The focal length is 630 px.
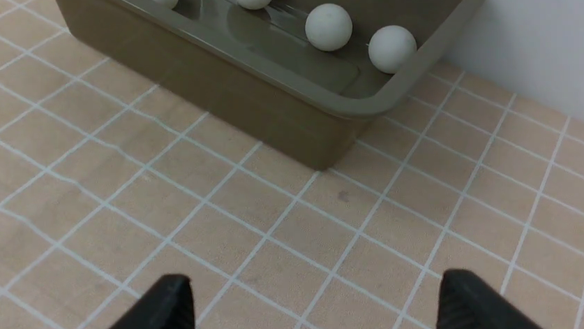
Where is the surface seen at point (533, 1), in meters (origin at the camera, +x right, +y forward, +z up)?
(0.198, 0.517, 0.134)

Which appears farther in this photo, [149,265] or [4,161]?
[4,161]

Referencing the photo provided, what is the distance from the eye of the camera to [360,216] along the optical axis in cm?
43.6

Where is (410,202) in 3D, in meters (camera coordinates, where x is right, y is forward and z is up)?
(0.085, 0.454, -0.028)

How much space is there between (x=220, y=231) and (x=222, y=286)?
0.041 meters

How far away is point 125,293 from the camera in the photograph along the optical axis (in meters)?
0.366

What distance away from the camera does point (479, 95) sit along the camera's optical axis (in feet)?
1.834

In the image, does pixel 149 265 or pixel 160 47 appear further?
pixel 160 47

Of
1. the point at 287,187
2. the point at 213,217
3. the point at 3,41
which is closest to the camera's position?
the point at 213,217

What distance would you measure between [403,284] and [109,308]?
0.179 m

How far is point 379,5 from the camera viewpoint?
1.824 ft

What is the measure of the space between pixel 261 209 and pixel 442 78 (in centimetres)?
23.7

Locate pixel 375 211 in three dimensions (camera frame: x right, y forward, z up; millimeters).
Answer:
(59, 443, -33)

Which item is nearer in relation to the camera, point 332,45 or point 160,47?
point 160,47

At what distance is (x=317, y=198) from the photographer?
1.447 ft

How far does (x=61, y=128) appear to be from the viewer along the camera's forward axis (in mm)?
447

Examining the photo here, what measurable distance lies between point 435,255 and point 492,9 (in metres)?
0.237

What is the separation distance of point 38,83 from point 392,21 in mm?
298

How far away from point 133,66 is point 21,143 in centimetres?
10.6

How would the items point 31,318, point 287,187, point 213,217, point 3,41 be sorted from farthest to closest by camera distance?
point 3,41, point 287,187, point 213,217, point 31,318

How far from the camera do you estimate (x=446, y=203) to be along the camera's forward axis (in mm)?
459

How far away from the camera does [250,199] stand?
1.413ft

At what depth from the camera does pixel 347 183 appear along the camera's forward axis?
17.99 inches
